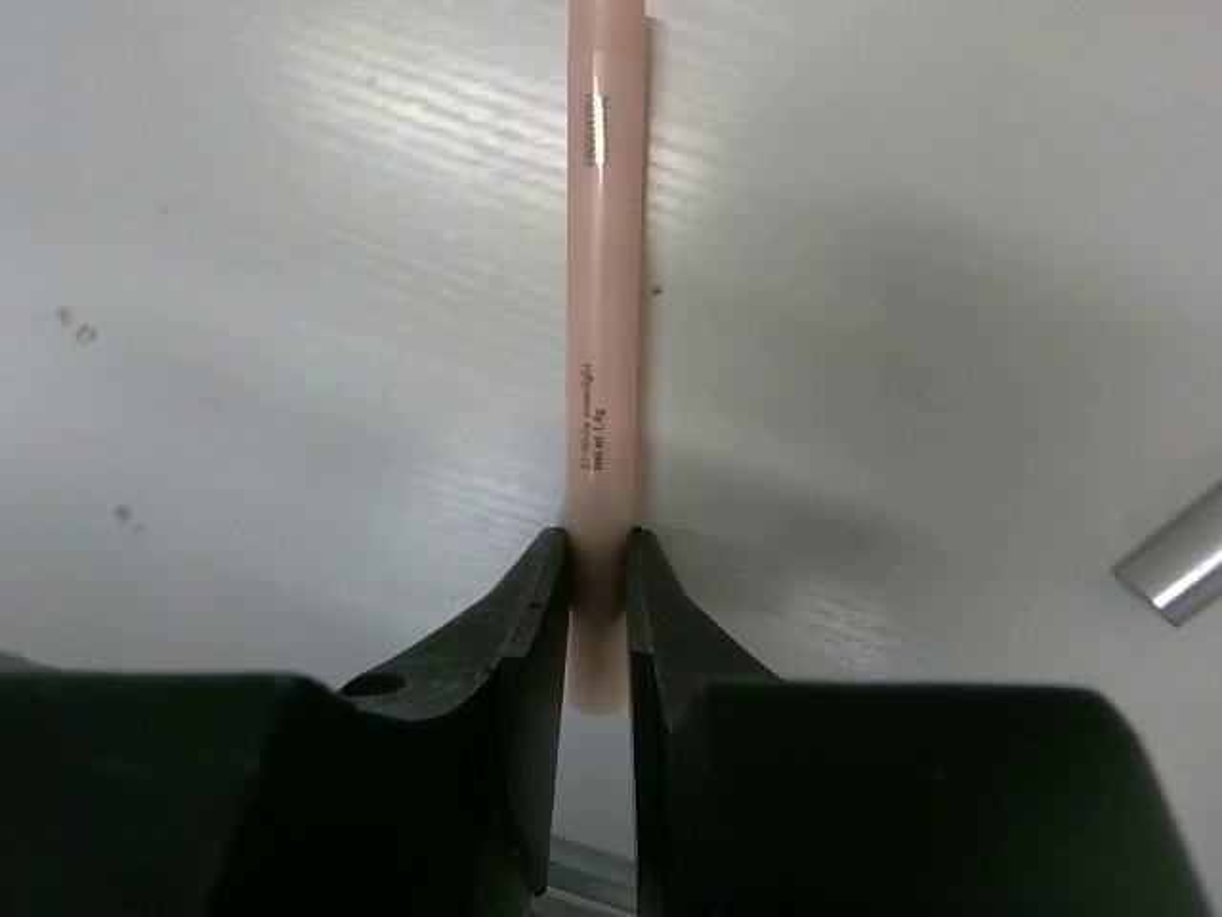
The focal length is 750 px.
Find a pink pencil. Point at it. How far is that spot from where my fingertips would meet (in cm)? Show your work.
Where the fingertips would meet: at (598, 549), depth ≈ 14.9 cm
Pink pencil: at (604, 27), depth ≈ 12.0 cm
Forward = object depth - fingertip depth = 12.0 - 14.9 = -2.9 cm
Right of the fingertips ≈ 0.2 cm
Down from the fingertips ≈ -8.8 cm
Straight-line distance = √(forward² + right² + down²) = √((-2.9)² + 0.2² + (-8.8)²) = 9.3 cm
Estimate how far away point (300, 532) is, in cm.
15.8
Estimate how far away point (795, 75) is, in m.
0.13
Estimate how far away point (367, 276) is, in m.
0.14
